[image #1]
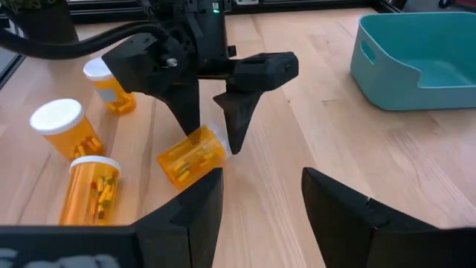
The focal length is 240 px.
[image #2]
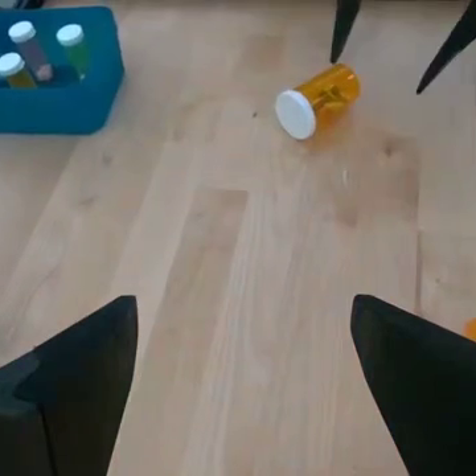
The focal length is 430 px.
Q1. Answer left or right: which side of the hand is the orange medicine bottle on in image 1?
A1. left

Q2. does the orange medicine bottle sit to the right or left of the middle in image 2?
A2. right

